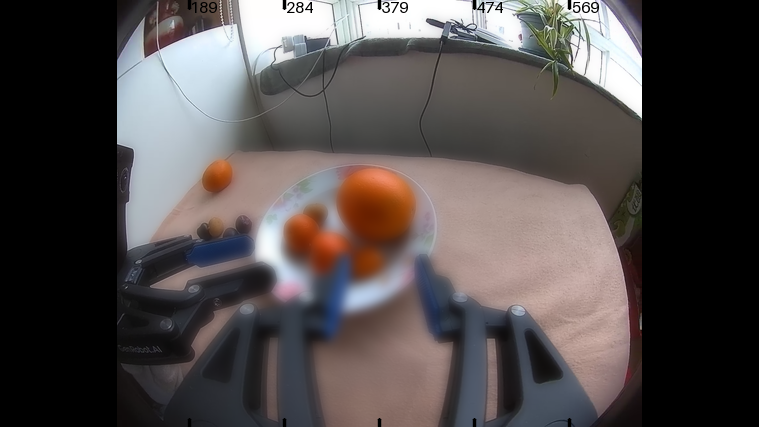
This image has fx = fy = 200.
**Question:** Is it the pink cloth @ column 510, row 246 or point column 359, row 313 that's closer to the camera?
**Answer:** point column 359, row 313

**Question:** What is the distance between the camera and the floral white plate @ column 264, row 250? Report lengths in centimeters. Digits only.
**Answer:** 17.2

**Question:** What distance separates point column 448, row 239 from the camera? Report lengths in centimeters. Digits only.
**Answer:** 19.3

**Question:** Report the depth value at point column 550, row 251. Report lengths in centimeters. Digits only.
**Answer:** 15.8

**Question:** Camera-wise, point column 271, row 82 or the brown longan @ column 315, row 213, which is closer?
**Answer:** brown longan @ column 315, row 213

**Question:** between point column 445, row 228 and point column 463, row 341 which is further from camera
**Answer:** point column 445, row 228

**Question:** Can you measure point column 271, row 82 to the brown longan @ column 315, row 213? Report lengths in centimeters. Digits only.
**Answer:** 46.0

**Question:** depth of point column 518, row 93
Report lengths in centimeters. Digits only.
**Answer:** 27.5

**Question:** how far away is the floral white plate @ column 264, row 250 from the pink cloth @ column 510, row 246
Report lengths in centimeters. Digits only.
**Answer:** 24.9

